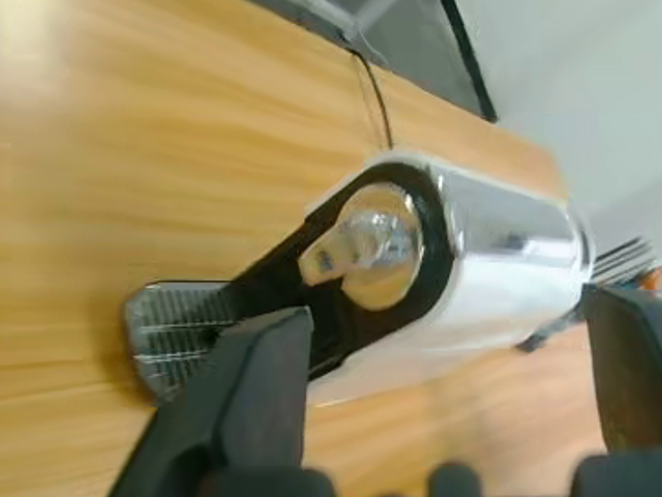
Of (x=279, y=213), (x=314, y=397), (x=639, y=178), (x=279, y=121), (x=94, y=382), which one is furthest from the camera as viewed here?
(x=639, y=178)

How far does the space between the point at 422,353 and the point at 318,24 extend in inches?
82.78

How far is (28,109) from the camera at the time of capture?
1.348 feet

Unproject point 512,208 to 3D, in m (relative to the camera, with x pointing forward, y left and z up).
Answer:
(0.317, -0.106, 0.025)

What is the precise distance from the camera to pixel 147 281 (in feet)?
1.31

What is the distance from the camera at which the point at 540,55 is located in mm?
2751

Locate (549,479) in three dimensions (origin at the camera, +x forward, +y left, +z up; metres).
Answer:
(0.625, -0.275, -0.291)

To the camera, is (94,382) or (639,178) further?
(639,178)

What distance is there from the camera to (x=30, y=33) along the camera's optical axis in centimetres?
44.0

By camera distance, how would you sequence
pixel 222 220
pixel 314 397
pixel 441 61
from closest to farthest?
pixel 314 397, pixel 222 220, pixel 441 61

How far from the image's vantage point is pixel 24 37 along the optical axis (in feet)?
1.43

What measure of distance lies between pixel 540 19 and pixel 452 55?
52.0 cm

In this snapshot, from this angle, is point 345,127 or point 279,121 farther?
point 345,127

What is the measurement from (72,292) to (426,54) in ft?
9.19

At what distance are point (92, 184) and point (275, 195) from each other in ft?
0.51

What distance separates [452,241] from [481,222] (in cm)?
2.3

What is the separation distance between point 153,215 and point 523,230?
0.26 meters

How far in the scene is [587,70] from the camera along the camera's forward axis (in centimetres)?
254.2

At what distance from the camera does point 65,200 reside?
0.39m

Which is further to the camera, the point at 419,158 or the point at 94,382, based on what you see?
the point at 94,382

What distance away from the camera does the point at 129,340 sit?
347mm

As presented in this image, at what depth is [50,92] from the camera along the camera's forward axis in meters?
0.43

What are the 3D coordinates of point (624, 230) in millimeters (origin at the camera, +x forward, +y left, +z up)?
(2357, -1329, 104)
